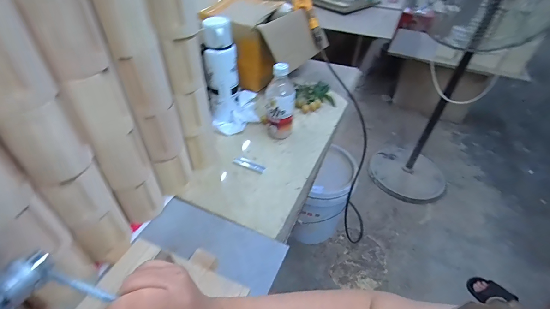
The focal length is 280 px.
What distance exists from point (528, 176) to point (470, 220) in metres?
0.63

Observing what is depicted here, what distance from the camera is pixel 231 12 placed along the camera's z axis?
798 mm

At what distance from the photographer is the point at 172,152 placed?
0.51 metres

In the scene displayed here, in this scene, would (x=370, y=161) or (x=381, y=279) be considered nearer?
(x=381, y=279)

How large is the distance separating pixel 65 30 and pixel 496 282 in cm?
158.7

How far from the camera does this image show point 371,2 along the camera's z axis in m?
1.70

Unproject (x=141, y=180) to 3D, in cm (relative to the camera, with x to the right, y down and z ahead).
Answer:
(-23.1, 4.5, 47.7)

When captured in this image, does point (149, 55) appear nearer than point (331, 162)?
Yes

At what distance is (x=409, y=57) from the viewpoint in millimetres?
1768

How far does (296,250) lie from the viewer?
1.22 metres

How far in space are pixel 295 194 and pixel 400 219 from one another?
98.4 cm

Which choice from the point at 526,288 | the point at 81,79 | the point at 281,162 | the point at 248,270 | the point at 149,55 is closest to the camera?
the point at 81,79

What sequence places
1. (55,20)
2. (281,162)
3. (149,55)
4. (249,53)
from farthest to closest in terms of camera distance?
(249,53) → (281,162) → (149,55) → (55,20)

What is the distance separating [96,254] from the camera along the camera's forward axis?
1.413 feet

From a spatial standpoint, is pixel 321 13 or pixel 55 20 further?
pixel 321 13

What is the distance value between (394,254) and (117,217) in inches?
45.97

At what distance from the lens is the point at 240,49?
0.81 m

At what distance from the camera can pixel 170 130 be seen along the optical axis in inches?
19.33

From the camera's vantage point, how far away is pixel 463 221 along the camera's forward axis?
54.68 inches

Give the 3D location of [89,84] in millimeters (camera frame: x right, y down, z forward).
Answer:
(-231, -88, 344)

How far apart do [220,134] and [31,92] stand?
43.7cm

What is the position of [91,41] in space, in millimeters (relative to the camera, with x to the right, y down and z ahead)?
(-219, -135, 329)

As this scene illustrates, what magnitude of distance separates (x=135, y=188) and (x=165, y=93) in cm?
17.0
